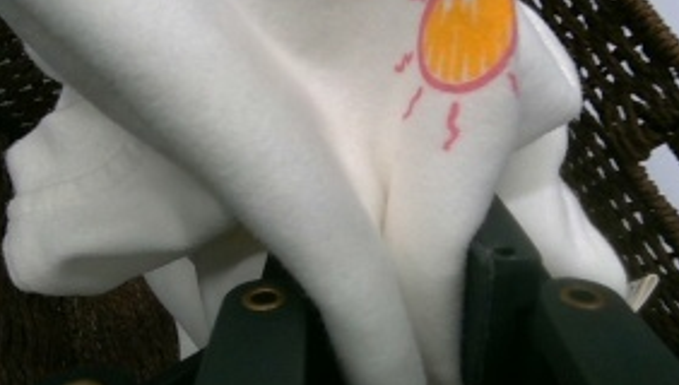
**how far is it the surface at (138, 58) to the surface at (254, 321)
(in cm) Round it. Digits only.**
4

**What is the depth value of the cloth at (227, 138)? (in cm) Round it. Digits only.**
7

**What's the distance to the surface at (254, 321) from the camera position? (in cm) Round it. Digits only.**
7

